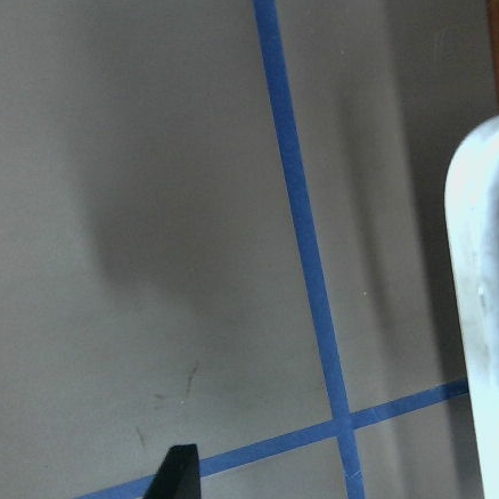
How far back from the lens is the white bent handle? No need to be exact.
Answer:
Approx. 13 centimeters
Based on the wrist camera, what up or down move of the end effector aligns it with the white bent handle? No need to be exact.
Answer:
9 centimeters up
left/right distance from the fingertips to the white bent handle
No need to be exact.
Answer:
3 centimeters right
